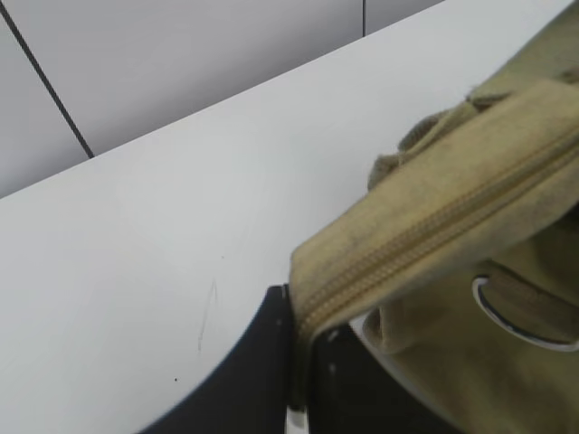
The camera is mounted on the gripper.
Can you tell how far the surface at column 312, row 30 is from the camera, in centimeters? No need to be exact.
about 53 cm
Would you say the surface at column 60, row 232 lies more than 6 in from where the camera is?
yes
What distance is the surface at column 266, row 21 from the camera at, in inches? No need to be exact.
about 19 in
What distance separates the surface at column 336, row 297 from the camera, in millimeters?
about 90 mm
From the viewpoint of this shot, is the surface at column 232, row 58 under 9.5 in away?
no
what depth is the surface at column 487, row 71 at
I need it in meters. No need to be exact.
about 0.46 m
